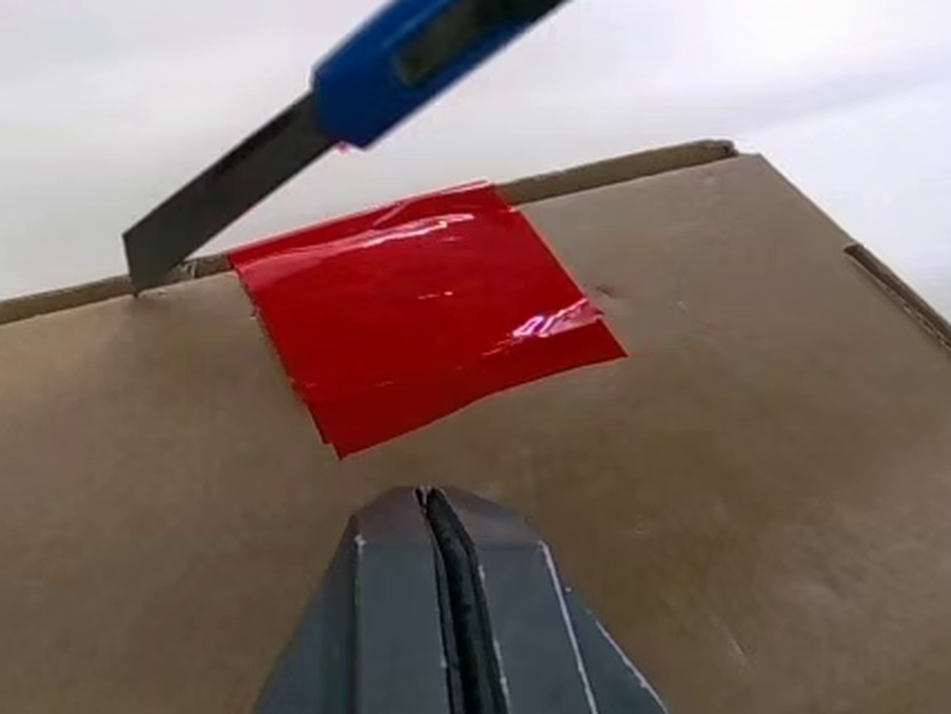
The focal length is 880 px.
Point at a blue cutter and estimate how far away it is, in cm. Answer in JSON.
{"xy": [487, 3], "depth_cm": 10.3}
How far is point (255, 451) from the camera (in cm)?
11.8
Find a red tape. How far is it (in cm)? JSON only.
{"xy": [420, 306], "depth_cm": 13.6}
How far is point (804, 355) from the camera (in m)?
0.129
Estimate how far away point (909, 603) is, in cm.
10.4
